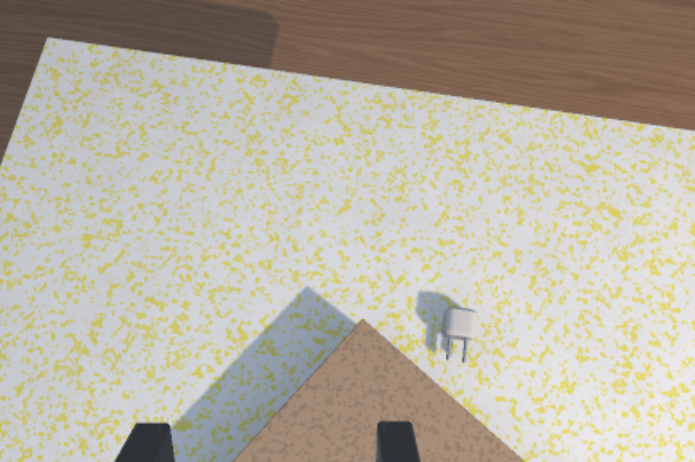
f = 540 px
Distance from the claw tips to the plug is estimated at 313 mm.
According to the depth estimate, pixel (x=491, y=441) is 386 mm from the camera.
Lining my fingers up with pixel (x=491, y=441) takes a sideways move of 126 mm right.
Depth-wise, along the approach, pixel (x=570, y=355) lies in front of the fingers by 280 mm.
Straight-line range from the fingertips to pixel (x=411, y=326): 322 mm.
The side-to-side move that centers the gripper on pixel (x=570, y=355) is 205 mm right.
